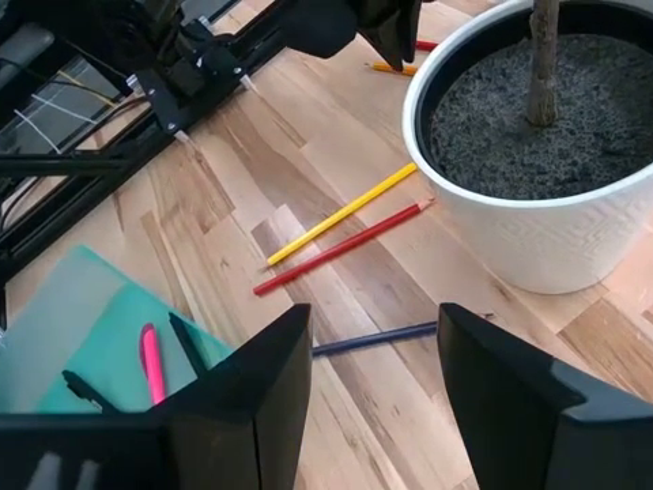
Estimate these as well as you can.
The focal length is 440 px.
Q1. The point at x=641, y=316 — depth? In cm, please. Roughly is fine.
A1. 26 centimeters

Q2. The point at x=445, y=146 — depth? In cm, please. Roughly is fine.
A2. 23 centimeters

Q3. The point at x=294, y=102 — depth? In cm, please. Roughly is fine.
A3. 51 centimeters

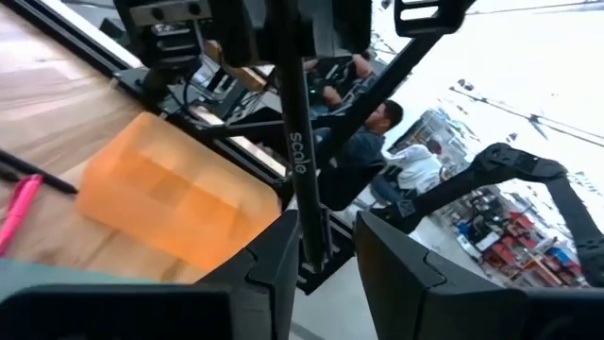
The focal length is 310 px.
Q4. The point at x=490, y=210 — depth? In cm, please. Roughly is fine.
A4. 523 centimeters

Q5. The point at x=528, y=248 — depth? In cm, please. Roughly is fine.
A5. 485 centimeters

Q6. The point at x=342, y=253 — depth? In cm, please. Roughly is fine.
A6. 78 centimeters

